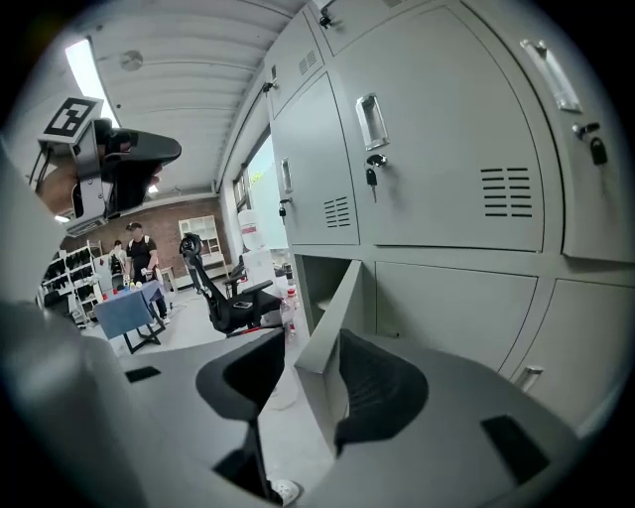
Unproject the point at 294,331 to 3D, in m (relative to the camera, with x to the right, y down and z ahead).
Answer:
(-0.179, 0.653, 1.211)

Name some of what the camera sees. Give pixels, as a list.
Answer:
- bottom-row locker door (331,317)

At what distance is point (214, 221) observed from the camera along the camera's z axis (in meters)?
3.708

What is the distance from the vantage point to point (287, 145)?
37.9 cm

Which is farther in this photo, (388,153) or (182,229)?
(182,229)

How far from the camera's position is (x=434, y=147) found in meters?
0.143

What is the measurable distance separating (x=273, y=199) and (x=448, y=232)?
223.5 cm

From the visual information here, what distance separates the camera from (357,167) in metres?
0.243

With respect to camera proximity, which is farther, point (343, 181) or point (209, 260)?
point (209, 260)

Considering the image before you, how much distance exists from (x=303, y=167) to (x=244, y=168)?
3.081m

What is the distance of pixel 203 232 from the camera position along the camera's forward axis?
3.587 meters

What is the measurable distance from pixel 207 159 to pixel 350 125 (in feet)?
11.569

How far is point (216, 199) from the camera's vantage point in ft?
11.925

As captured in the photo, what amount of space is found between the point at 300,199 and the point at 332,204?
0.124 metres

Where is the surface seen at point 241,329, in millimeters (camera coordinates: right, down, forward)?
(-612, 614, 1108)

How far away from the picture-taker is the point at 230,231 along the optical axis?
11.292 ft

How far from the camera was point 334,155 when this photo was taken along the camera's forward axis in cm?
27.2

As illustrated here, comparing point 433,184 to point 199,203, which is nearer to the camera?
point 433,184
